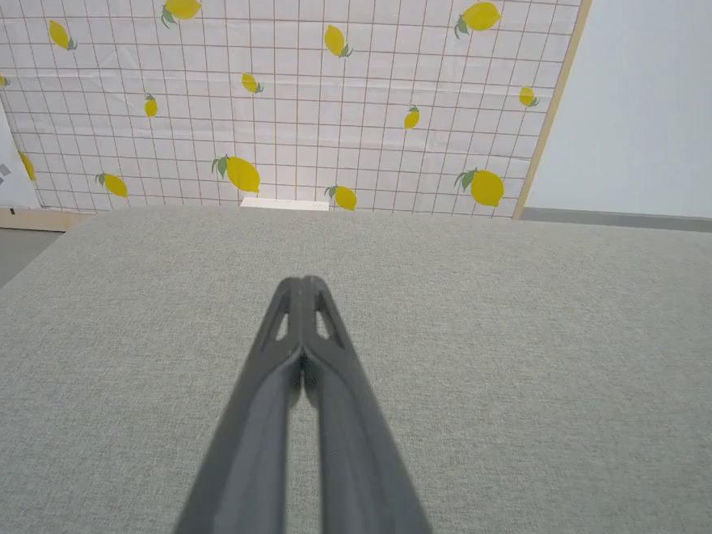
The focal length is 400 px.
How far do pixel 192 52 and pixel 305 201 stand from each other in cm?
41.9

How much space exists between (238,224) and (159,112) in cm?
61.2

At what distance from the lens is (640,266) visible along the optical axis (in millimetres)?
421

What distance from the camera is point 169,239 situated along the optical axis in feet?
1.322

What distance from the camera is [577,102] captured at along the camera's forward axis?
3.505 ft

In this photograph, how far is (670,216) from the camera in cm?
127.3

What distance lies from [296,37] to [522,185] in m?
0.615

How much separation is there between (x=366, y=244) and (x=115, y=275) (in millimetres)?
247

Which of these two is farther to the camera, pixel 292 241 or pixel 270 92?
pixel 270 92

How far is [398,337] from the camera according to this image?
11.80 inches

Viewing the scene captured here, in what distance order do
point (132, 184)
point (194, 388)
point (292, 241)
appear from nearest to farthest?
point (194, 388) < point (292, 241) < point (132, 184)

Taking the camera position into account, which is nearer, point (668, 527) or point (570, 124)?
point (668, 527)

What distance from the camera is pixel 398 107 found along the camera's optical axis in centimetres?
89.1

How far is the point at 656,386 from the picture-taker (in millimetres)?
287

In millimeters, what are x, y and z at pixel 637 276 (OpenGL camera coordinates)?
(255, -9, -401)

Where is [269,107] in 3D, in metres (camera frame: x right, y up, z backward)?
(-0.193, 0.362, -0.870)

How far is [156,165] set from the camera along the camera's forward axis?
36.49 inches

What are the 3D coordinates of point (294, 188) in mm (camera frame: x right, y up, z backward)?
(-154, 199, -984)

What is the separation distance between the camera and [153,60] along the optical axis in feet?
2.605

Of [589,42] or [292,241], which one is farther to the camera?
[589,42]

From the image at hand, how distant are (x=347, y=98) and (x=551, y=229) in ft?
1.868

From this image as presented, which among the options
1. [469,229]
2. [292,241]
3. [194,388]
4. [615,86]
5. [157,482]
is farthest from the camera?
[615,86]

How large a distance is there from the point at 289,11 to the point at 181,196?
1.656ft
